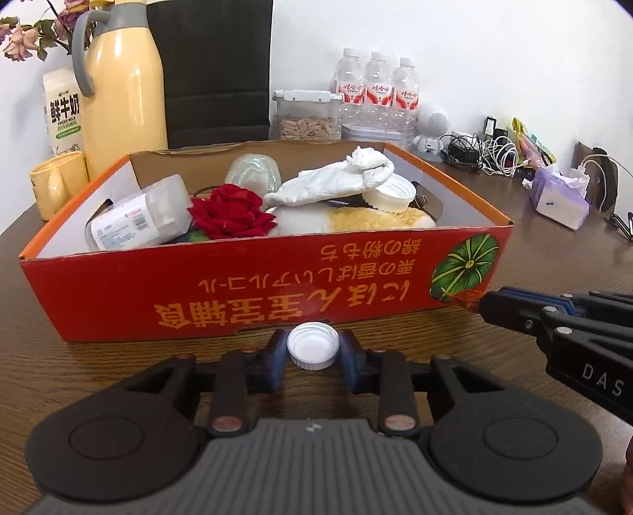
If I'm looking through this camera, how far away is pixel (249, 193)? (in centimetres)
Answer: 20.1 cm.
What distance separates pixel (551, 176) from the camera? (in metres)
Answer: 0.393 m.
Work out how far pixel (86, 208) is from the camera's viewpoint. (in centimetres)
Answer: 18.5 cm.
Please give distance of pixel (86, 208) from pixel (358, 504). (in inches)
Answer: 10.2 in.
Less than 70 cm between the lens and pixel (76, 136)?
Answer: Yes.
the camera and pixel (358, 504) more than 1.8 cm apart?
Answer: Yes.
